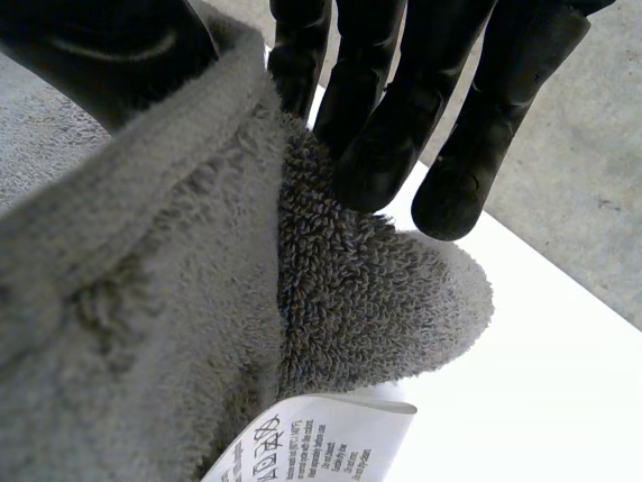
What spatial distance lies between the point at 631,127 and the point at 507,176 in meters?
0.156

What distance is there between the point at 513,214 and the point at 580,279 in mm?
131

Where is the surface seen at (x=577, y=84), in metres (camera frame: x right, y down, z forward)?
(0.335, -0.204, 0.582)

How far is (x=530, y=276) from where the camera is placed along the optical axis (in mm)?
585

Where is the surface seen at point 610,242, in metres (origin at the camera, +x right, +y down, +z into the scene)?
(0.397, 0.001, 0.612)

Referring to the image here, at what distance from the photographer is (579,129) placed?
1.950 feet

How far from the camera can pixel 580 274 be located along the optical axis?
63.8 centimetres

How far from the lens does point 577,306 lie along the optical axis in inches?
23.15

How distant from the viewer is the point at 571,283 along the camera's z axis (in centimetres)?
62.8

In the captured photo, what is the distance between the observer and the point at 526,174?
2.091ft

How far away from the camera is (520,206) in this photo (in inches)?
25.69

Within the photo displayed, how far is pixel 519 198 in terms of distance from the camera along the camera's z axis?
2.133ft

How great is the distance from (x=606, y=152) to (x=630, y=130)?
3.5cm

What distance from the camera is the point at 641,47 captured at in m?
0.543

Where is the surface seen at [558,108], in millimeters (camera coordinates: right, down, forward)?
(319, -178, 598)
